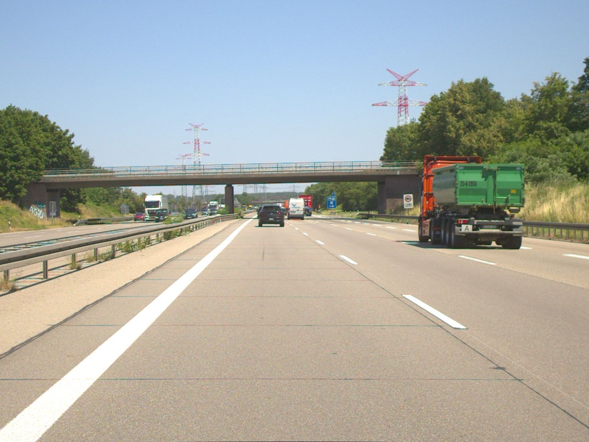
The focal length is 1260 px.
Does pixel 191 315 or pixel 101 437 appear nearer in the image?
pixel 101 437

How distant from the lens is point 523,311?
1850cm

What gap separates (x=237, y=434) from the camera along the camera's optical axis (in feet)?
27.5

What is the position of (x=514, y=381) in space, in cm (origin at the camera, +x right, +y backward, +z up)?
(194, -1116, -140)

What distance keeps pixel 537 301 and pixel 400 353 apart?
25.2 ft

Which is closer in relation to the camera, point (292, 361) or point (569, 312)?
point (292, 361)

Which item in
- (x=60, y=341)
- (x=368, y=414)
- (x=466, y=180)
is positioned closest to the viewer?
(x=368, y=414)

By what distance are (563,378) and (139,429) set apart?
438cm

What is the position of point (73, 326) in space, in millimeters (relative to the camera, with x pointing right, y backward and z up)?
(-2765, -15727, -1304)

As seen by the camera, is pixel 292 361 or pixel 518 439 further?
pixel 292 361

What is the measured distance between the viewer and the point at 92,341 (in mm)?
14135

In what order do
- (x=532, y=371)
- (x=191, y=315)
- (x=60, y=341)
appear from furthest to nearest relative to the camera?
(x=191, y=315) → (x=60, y=341) → (x=532, y=371)

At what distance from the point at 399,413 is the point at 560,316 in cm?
879

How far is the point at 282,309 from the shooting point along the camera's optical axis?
1834 cm

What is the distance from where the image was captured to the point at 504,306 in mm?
19360

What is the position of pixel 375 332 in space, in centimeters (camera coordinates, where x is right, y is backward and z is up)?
(97, -1521, -134)

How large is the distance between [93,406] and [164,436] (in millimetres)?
1449

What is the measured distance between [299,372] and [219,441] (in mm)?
3309

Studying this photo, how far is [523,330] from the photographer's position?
15.8 metres

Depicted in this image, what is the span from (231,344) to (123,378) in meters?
2.85

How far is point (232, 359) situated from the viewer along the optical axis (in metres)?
12.4

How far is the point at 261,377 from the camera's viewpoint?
11.3 metres

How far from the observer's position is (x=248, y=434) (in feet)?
27.3
